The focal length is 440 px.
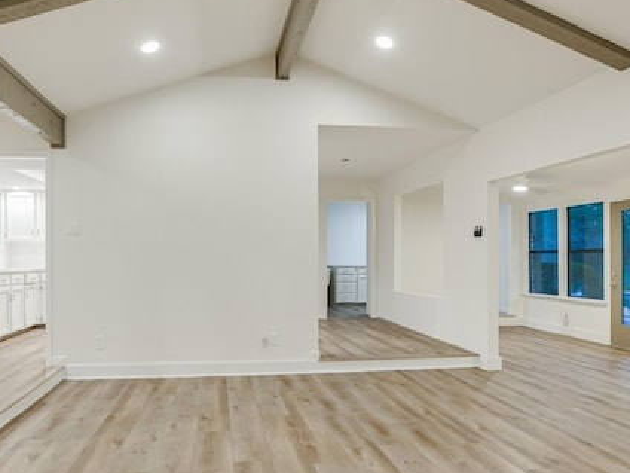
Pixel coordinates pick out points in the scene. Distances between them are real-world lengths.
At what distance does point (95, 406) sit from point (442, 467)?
2568mm

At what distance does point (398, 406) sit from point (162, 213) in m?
2.78

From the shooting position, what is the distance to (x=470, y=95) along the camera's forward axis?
447 cm

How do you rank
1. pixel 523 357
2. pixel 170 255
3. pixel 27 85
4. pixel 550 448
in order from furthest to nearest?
pixel 523 357
pixel 170 255
pixel 27 85
pixel 550 448

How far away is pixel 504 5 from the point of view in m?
3.15

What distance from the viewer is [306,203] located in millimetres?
4512

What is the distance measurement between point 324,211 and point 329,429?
16.5ft

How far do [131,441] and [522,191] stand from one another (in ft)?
22.3

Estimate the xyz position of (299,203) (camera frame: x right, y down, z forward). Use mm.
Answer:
(-181, -335, 4505)

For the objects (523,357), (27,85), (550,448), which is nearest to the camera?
(550,448)

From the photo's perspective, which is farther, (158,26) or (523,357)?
(523,357)

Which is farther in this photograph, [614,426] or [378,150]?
[378,150]

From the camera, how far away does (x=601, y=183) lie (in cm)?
673

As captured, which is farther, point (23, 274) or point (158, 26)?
point (23, 274)

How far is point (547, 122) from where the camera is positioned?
4.08 m

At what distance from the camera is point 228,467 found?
7.88 ft

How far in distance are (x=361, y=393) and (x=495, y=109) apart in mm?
3005

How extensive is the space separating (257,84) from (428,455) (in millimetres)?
3642

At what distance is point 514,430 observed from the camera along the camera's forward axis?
314cm

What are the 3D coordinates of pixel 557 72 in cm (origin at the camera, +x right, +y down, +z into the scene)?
(190, -129, 375)

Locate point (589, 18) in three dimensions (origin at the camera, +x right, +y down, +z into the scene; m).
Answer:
(1.77, -1.42, 3.12)

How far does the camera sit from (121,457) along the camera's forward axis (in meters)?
2.46

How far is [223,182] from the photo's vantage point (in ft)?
14.4
